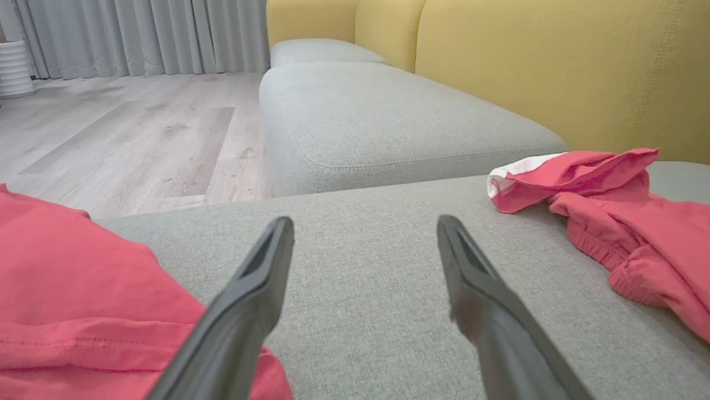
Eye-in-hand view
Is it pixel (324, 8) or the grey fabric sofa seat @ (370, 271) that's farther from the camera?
pixel (324, 8)
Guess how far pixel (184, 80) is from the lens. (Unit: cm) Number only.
296.1
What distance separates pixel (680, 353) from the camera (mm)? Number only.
201
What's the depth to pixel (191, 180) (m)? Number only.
1.279
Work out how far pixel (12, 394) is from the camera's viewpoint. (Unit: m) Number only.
0.128
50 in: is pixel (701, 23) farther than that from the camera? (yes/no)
No
